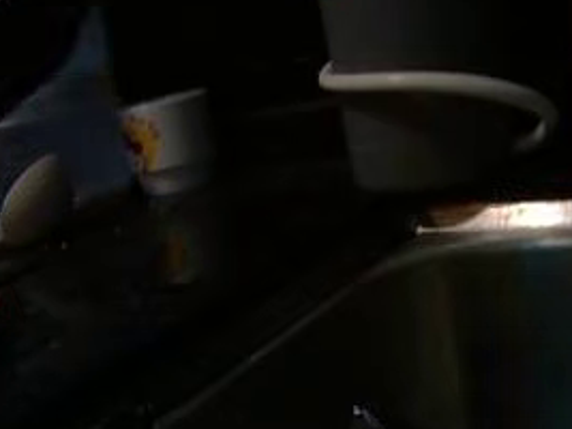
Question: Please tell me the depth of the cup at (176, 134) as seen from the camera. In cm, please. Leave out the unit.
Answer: 74.9

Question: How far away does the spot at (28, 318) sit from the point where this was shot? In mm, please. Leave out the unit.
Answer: 470

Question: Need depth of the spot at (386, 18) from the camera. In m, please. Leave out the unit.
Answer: 0.540

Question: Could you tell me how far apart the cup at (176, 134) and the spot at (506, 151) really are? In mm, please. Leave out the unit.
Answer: 294

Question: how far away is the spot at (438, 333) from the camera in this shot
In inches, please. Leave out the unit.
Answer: 20.9

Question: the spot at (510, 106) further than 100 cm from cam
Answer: No.

